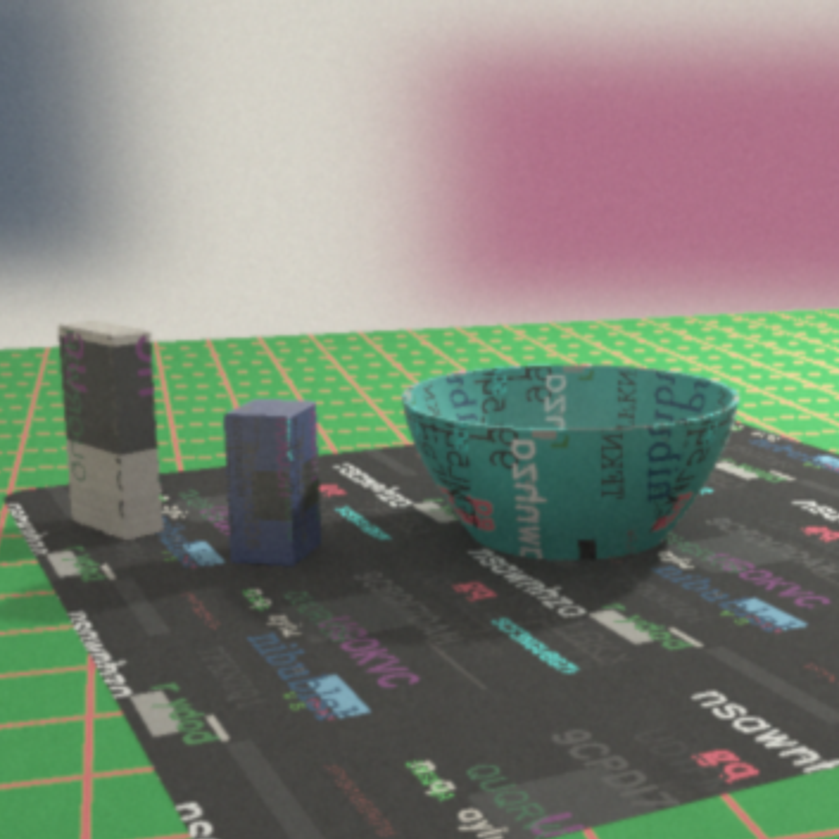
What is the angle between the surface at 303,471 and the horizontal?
90 deg

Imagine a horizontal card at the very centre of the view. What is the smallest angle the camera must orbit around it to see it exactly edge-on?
12 deg

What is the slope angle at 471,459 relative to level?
71 deg

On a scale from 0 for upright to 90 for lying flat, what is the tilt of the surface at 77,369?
0 deg

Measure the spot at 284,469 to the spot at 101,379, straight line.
9.4 cm

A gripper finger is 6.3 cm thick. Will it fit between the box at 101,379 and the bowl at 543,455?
yes

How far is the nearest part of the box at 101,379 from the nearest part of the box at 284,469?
4.5 cm

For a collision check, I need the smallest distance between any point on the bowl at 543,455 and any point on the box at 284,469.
3.5 cm

